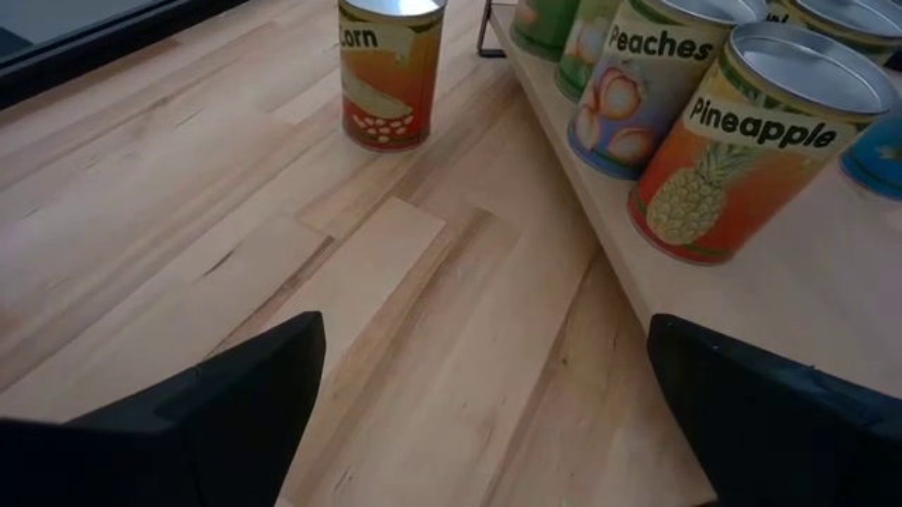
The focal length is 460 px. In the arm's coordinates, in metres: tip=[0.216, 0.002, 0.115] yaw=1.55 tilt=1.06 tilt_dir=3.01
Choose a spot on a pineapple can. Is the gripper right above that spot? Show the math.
Pineapple can: pixel (747, 149)
Spot straight below the gripper: (425, 479)
Gap right in the picture ≈ 0.119 m
Gap up in the picture ≈ 0.105 m
Picture right, in the arm's axes = (cos(yaw), sin(yaw)) = (cos(1.55), sin(1.55)) = (0.021, 1.000)
Picture up, in the arm's axes = (-sin(yaw), cos(yaw)) = (-1.000, 0.021)
Move = gap right × picture right + gap up × picture up = 0.119 × (0.021, 1.000) + 0.105 × (-1.000, 0.021) = (-0.103, 0.121) m
Target = tip + move = (0.216, 0.002) + (-0.103, 0.121) = (0.113, 0.123) m
Distance to move = √((-0.103)² + 0.121²) = 0.159 m
Lined up (within 0.02 m)? 0.159 ≥ 0.02, so no
